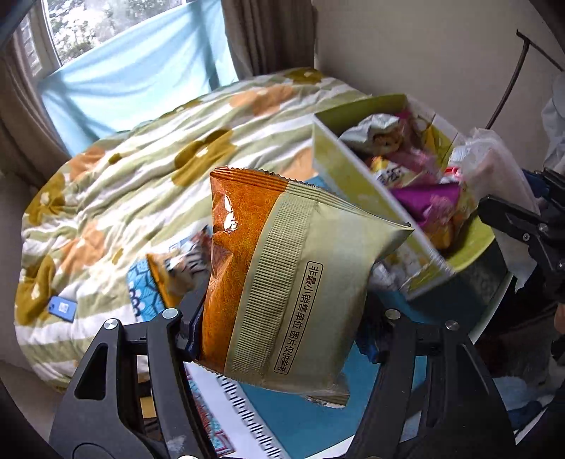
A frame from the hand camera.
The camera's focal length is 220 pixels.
20cm — is the surface at x=458, y=248 closer than that to the camera? Answer yes or no.
No

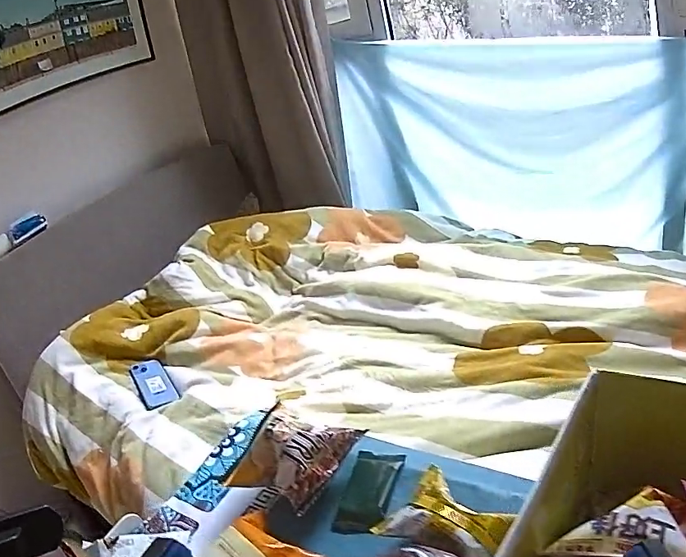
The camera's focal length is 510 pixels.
60cm — is the surface at x=631, y=210 closer than that to the camera? Answer yes or no.
No

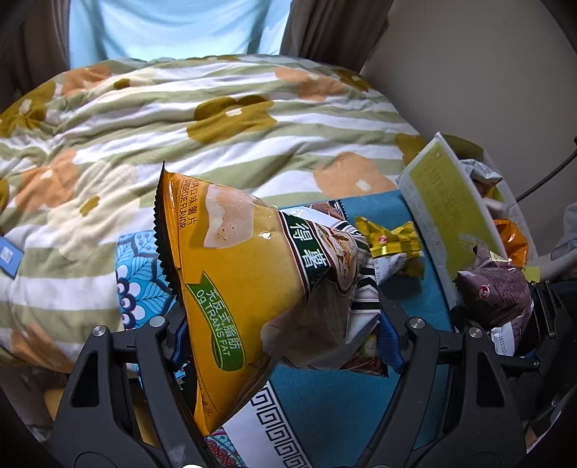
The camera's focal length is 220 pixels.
140cm — is the surface at x=318, y=66 closer than that to the camera? Answer yes or no.
Yes

